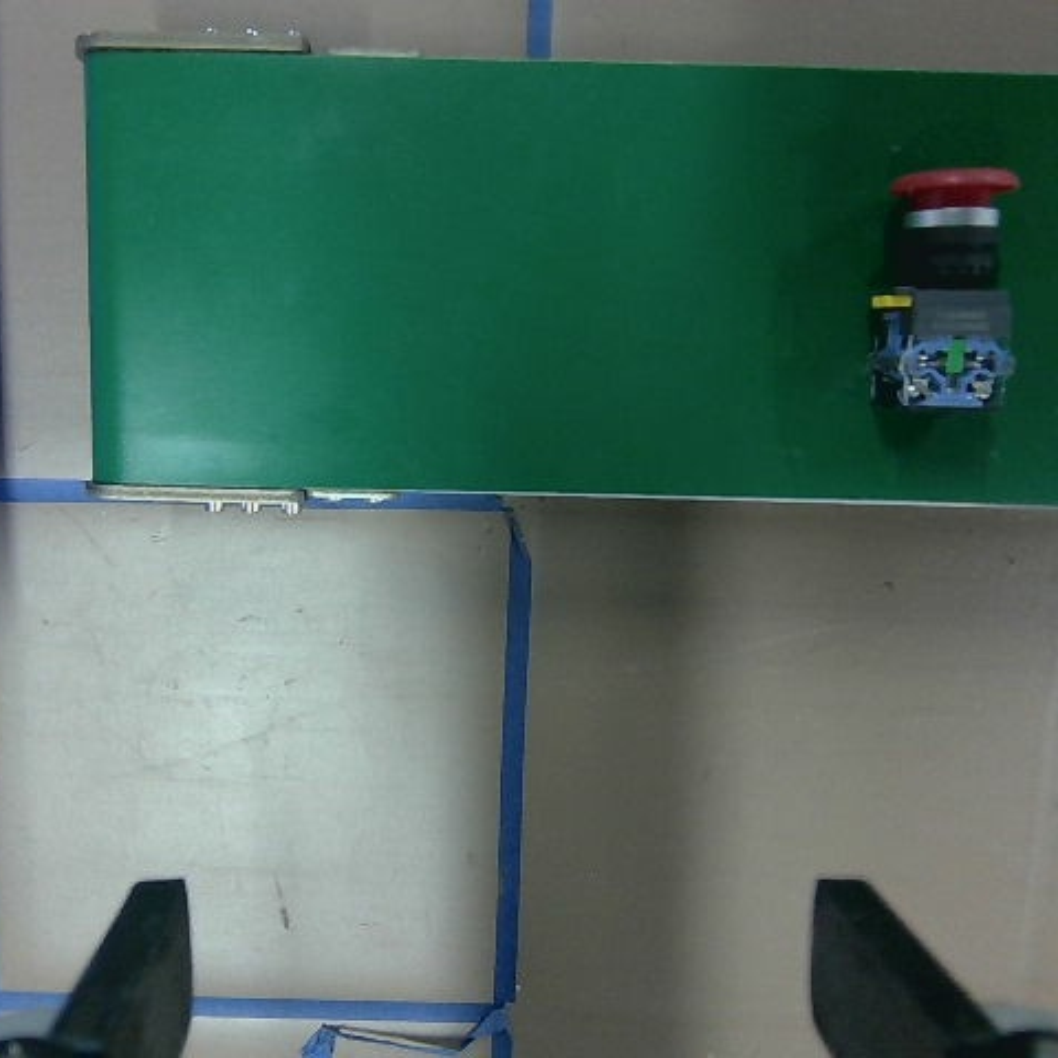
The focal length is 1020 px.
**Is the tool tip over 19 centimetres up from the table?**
Yes

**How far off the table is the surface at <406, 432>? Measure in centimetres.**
6.9

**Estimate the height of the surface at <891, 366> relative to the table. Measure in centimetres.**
8.0

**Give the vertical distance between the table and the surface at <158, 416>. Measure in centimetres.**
6.8

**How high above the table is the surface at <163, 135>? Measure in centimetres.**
6.8

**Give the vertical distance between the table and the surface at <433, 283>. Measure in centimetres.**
6.7

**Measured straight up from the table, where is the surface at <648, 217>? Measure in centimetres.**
6.7

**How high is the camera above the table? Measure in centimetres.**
44.1

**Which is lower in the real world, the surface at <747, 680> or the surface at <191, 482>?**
surface at <747, 680>

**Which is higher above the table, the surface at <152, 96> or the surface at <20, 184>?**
surface at <152, 96>

